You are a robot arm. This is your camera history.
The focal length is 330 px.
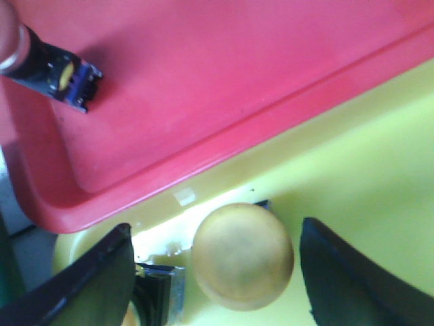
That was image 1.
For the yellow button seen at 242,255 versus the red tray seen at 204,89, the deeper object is the red tray.
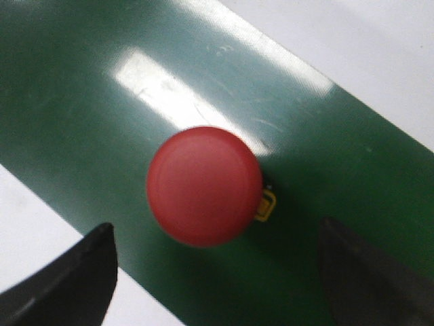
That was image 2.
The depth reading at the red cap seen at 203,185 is 4 inches.
